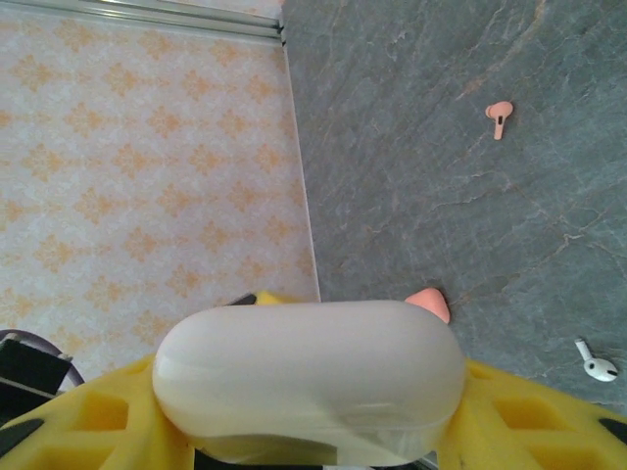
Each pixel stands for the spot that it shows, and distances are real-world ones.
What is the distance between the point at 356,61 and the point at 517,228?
31.8 cm

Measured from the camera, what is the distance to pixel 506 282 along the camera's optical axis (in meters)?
0.350

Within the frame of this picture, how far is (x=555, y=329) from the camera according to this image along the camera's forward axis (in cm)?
31.4

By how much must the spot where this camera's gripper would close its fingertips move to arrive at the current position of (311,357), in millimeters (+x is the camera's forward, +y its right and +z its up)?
(-27, -1, 13)

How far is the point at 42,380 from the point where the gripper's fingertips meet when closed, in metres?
0.100

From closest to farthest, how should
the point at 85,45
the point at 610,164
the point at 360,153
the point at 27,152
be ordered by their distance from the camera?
the point at 610,164 → the point at 360,153 → the point at 27,152 → the point at 85,45

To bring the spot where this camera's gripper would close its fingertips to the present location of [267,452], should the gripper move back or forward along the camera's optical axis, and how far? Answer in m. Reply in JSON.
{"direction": "back", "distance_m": 0.021}

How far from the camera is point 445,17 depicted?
1.240ft

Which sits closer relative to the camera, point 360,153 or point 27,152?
point 360,153

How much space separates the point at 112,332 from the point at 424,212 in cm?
52.4

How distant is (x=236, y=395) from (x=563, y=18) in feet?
1.144

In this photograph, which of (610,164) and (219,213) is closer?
(610,164)

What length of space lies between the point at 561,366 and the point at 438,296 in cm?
13.1

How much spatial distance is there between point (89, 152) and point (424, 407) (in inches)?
27.60

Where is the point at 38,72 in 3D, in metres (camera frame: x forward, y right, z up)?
(0.600, -0.441, 0.251)

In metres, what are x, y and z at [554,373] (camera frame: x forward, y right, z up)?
(0.319, 0.200, -0.119)

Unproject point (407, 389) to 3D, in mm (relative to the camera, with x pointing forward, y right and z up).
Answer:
(65, 15, -27)

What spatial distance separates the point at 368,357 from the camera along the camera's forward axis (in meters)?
0.067

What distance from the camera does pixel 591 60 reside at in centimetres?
27.0

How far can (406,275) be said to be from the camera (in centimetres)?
47.5

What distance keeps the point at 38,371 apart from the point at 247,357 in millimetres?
106

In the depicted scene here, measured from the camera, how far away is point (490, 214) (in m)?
0.358

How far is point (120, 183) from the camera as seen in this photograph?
641 millimetres

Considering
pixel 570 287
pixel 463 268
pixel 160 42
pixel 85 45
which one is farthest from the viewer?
pixel 160 42

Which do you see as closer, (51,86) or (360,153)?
(360,153)

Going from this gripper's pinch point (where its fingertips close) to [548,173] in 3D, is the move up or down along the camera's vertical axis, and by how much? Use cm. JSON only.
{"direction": "up", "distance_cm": 8.2}

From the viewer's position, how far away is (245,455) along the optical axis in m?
0.073
